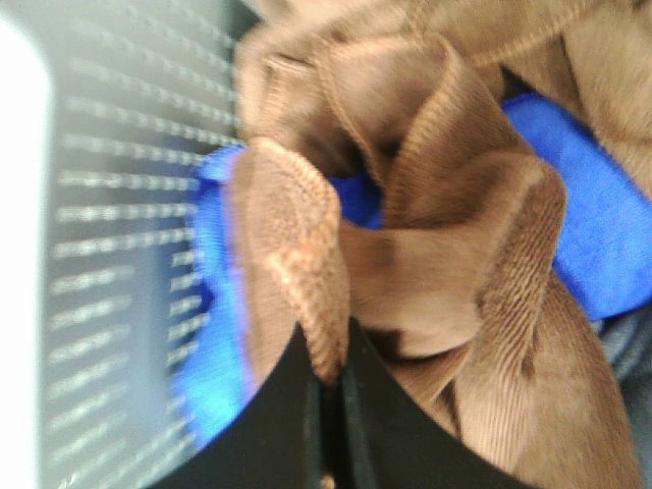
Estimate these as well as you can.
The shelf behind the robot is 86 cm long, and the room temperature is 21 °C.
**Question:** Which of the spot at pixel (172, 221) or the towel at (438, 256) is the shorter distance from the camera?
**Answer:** The towel at (438, 256)

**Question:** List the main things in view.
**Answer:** Brown cloth, blue cloth, a grey slotted basket and the dark gripper are in view.

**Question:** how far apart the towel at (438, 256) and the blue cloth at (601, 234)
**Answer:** 7.7cm

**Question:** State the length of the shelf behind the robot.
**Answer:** The shelf behind the robot is 86 cm long.

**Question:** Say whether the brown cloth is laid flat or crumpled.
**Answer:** The brown cloth is crumpled, with many folds.

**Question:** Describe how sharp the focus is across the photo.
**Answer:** The photo is soft overall, with the left side and the bottom edge noticeably blurry.

